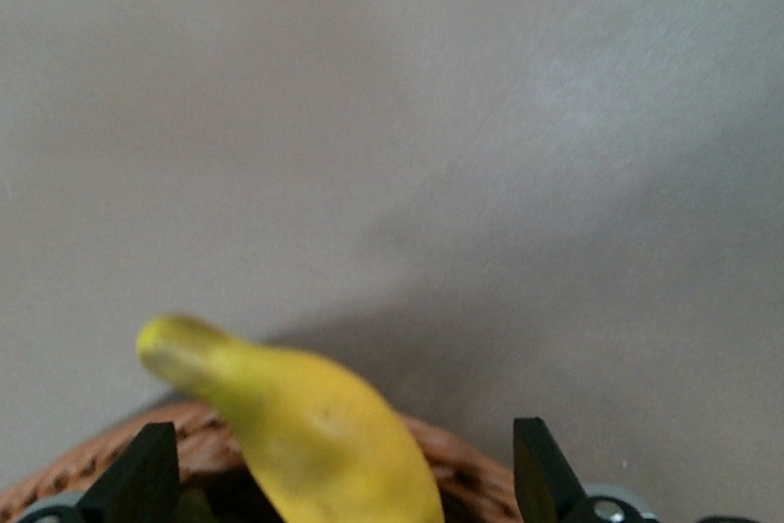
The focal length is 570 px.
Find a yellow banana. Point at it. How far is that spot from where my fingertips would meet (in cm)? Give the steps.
Where the fingertips would meet: pixel (346, 429), depth ≈ 16.4 cm
Yellow banana: pixel (336, 461), depth ≈ 13.6 cm
Forward = object depth − fingertip depth = 13.6 − 16.4 = -2.8 cm
Right of the fingertips ≈ 0.0 cm
Down from the fingertips ≈ -0.2 cm
Total distance = √(forward² + right² + down²) = √((-2.8)² + 0.0² + (-0.2)²) = 2.8 cm
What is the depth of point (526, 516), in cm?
13.5
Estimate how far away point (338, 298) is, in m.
0.25
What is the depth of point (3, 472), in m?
0.26
